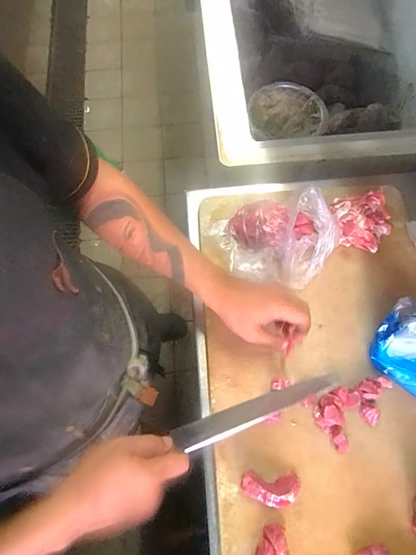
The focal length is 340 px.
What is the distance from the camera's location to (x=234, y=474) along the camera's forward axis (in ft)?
1.463

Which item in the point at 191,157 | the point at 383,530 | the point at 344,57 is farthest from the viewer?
the point at 191,157

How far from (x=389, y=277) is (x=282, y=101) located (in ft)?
1.654

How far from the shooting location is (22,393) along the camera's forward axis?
0.955ft

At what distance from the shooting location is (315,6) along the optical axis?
94.2 centimetres

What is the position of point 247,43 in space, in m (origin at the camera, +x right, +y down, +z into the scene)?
(0.145, -0.854, 1.233)

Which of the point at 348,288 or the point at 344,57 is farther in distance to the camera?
the point at 344,57

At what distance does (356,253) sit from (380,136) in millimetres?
328

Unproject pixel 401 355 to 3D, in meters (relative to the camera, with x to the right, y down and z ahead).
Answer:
(0.276, 0.111, 0.483)

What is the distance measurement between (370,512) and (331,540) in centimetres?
6.1

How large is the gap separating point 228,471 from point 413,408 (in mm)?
269

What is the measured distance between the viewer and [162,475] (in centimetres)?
36.1

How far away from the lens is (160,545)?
113.9 cm

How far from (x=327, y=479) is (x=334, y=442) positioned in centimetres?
5.0

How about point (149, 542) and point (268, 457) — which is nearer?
point (268, 457)

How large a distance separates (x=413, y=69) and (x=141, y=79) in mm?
1464

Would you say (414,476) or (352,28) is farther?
(352,28)

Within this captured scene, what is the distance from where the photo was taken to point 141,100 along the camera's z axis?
1.920m

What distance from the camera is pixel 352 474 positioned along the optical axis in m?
0.450

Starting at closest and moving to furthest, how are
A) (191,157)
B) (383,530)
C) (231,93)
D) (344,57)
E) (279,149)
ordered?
1. (383,530)
2. (279,149)
3. (231,93)
4. (344,57)
5. (191,157)

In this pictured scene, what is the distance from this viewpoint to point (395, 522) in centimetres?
42.9

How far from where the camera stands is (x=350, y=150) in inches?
27.01

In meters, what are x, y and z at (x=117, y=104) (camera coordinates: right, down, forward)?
(-0.516, -0.990, 1.937)
